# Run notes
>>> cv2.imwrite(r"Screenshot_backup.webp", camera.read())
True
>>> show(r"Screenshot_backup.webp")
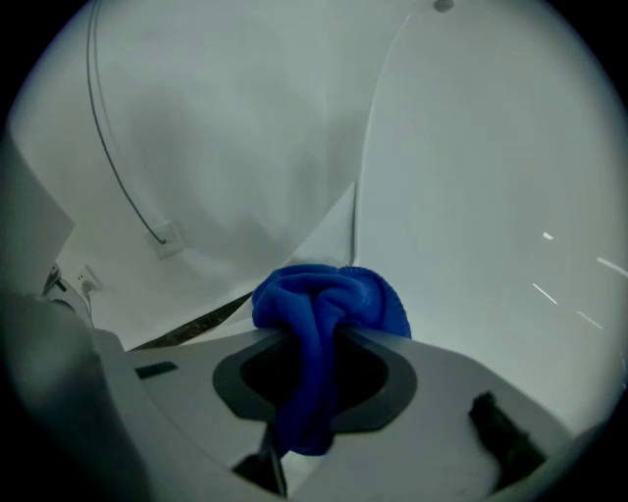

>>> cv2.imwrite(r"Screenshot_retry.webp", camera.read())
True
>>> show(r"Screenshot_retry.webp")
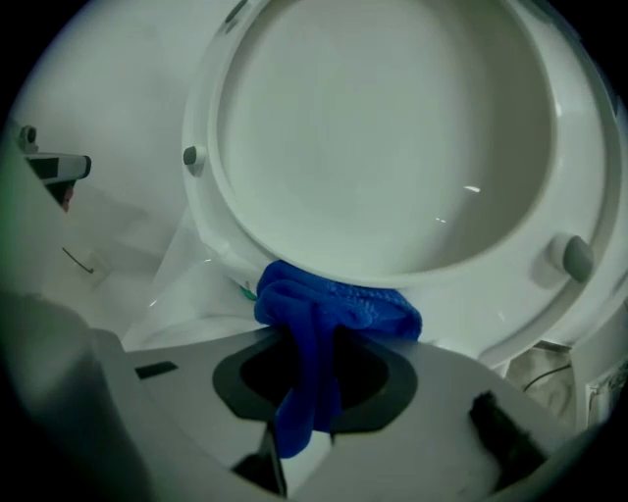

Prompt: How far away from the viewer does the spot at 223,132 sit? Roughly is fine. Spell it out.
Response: Five inches

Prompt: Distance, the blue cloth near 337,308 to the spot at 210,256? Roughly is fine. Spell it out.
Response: Seven inches

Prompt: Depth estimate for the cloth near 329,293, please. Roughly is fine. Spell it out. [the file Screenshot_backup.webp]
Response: Four inches

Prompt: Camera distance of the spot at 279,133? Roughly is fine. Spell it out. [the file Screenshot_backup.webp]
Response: Fifteen inches

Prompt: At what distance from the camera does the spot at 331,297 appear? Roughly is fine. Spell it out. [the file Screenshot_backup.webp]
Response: Four inches

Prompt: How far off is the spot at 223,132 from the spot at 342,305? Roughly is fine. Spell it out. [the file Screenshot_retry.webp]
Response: Eight inches

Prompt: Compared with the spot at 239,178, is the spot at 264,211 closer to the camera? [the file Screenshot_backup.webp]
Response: No

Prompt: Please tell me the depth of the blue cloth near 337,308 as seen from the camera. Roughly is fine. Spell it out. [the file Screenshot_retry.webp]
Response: Four inches

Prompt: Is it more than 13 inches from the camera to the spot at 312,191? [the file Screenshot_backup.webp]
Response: Yes

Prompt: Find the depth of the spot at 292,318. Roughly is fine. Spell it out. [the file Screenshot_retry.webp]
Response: Four inches

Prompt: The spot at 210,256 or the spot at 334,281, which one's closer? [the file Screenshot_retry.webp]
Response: The spot at 334,281

